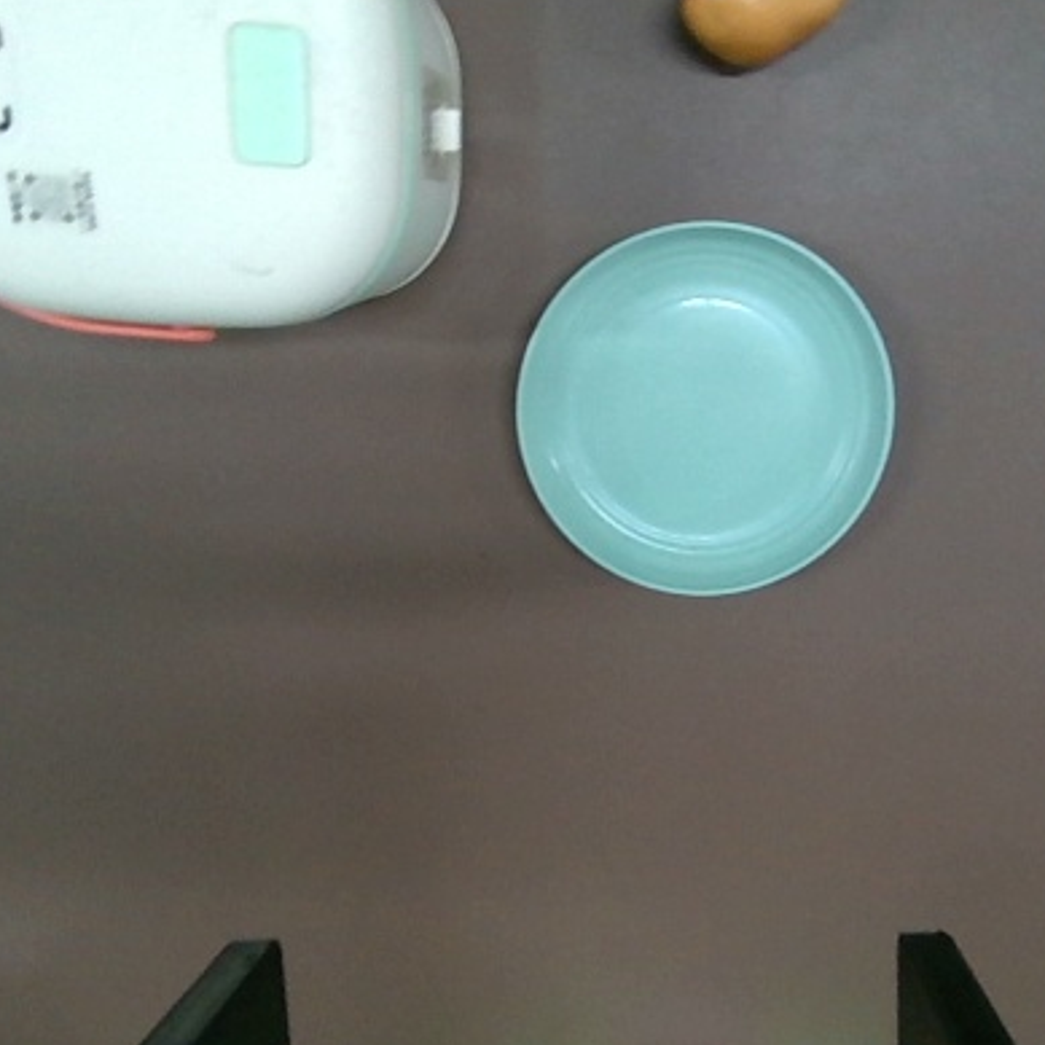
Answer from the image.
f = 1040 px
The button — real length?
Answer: Approximately 45 mm
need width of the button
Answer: Approximately 26 mm
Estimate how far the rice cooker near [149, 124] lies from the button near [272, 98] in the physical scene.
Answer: Approximately 44 mm
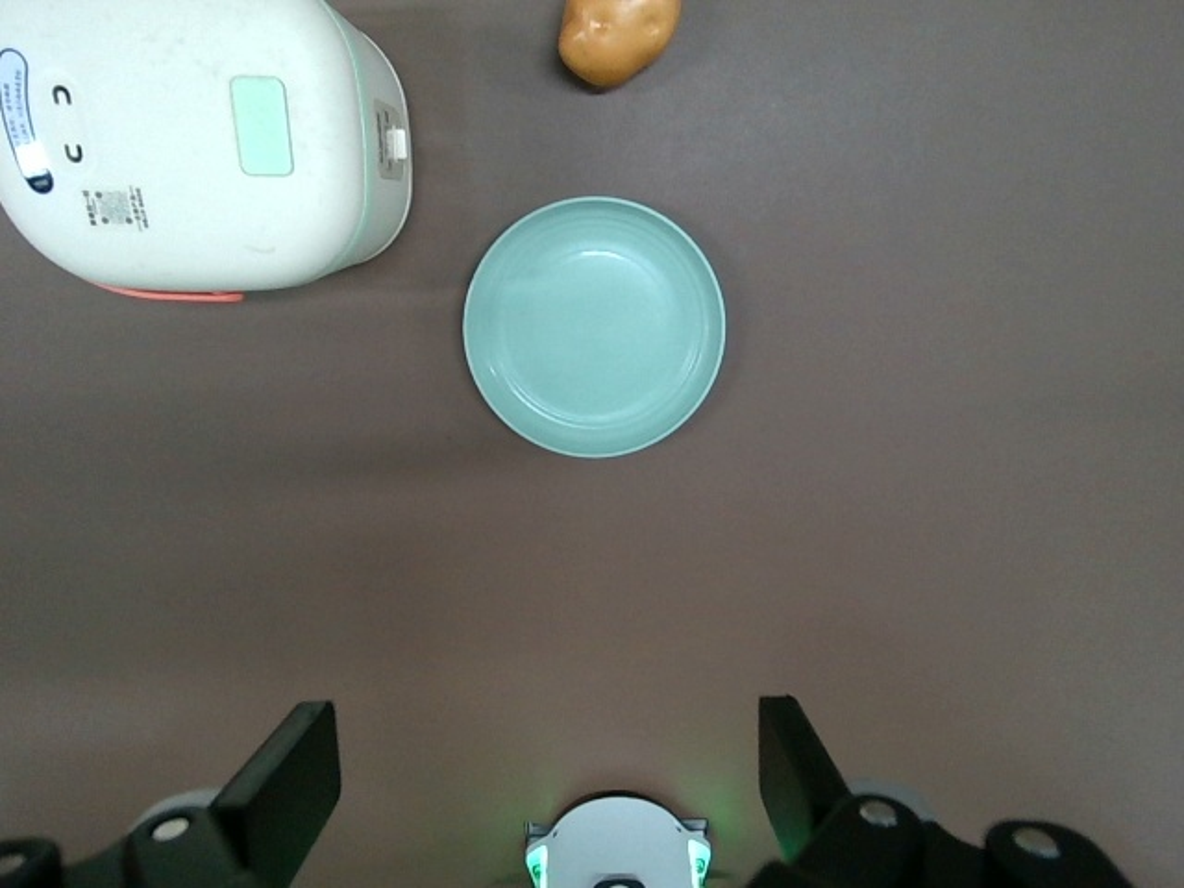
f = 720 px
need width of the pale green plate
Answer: Approximately 199 mm
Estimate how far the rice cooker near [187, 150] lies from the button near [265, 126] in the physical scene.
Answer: Approximately 41 mm
